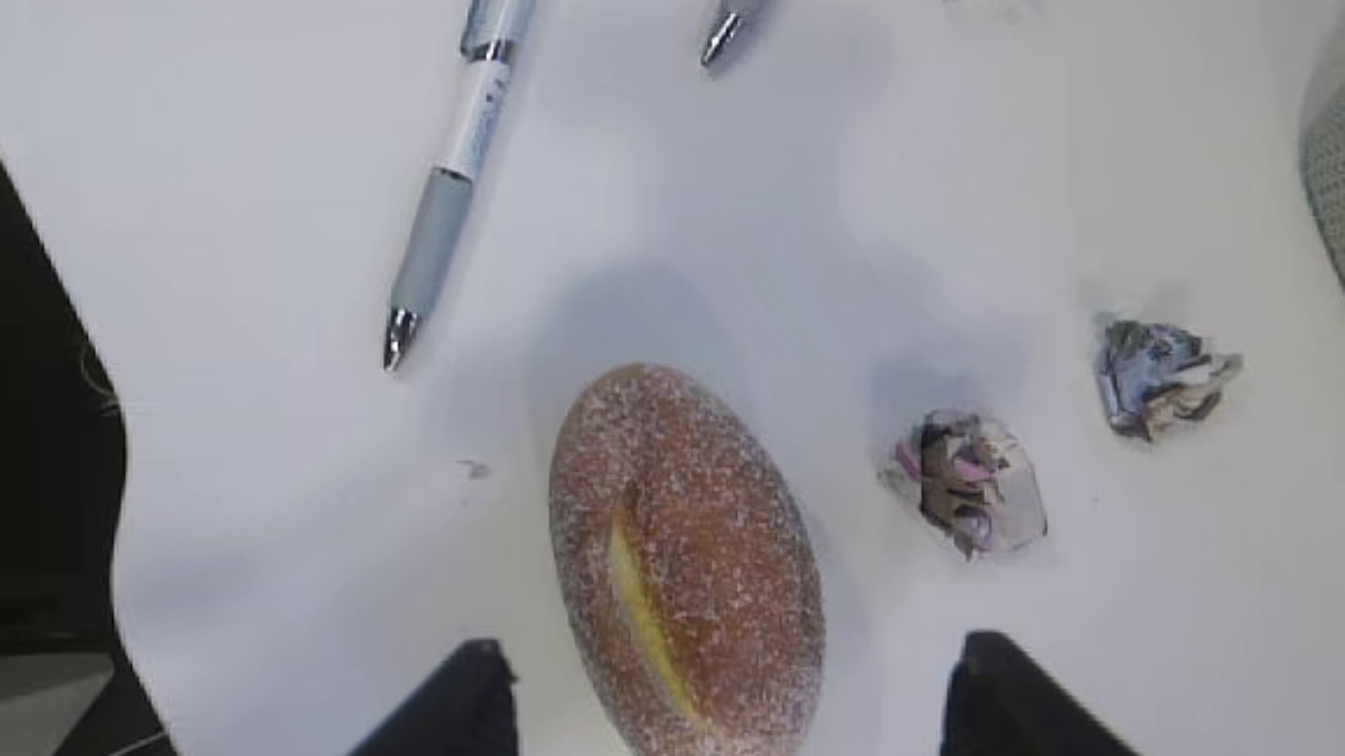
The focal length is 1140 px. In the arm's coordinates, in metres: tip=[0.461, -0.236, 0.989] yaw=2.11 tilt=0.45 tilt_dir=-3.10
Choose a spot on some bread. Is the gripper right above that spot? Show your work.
Bread: at (689, 578)
Where the gripper would land: (570, 515)
Error right in the picture ≈ 0.025 m
Error up in the picture ≈ -0.014 m
Picture right, in the arm's axes = (cos(yaw), sin(yaw)) = (cos(2.11), sin(2.11)) = (-0.513, 0.858)
Picture up, in the arm's axes = (-sin(yaw), cos(yaw)) = (-0.858, -0.513)
Move = error right × picture right + error up × picture up = 0.025 × (-0.513, 0.858) + (-0.014) × (-0.858, -0.513) = (-0.001, 0.029) m
Goal = tip + move = (0.461, -0.236) + (-0.001, 0.029) = (0.460, -0.207) m
Length of the move = √((-0.001)² + 0.029²) = 0.029 m
Lined up (within 0.02 m)? 0.029 ≥ 0.02, so no
